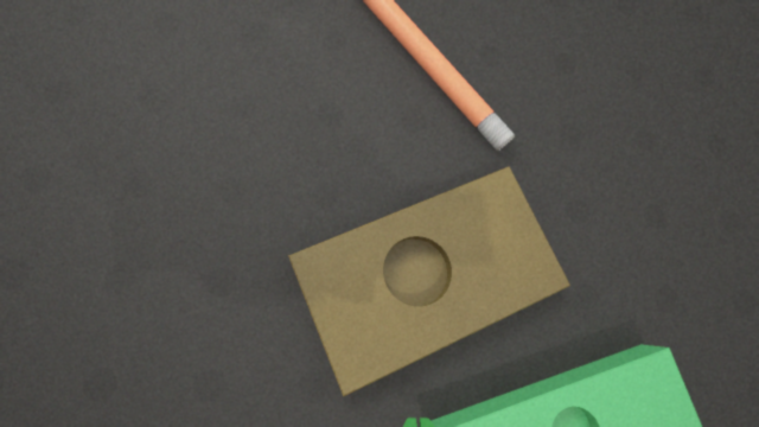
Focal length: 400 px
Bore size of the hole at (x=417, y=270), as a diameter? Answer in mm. 27
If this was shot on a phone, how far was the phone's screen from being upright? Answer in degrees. 75
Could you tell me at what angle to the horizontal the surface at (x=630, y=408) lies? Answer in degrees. 0
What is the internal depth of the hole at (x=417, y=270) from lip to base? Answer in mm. 7
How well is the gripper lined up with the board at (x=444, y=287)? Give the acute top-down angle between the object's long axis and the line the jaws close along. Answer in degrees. 24
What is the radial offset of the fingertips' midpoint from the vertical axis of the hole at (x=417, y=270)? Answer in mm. 44
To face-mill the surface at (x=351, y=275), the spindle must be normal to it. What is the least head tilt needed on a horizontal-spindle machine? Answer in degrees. 90
